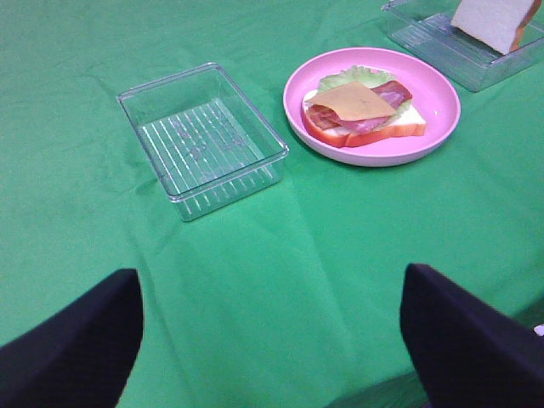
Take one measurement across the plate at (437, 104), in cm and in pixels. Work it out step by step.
Physical size ≈ 20.7 cm
Edges: (284, 106), (460, 106)
Size in pixels = 460 − 284 = 176 px
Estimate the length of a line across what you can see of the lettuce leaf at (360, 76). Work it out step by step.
Physical size ≈ 9.2 cm
Edges: (320, 80), (391, 74)
Size in pixels = √((391 − 320)² + (80 − 74)²) = 71 px
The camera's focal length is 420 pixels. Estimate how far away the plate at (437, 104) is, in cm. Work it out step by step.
Depth = focal length × physical size / size in pixels = 420 × 20.7 / 176 = 49.4 cm
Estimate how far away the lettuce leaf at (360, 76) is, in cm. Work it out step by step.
Depth = focal length × physical size / size in pixels = 420 × 9.2 / 71 = 54.4 cm
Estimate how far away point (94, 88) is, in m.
0.596
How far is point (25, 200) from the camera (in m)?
0.465
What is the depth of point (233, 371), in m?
0.340
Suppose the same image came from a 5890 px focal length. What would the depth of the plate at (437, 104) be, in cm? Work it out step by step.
Depth = focal length × physical size / size in pixels = 5890 × 20.7 / 176 = 692.7 cm
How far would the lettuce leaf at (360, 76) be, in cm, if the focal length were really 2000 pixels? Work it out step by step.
Depth = focal length × physical size / size in pixels = 2000 × 9.2 / 71 = 259.2 cm
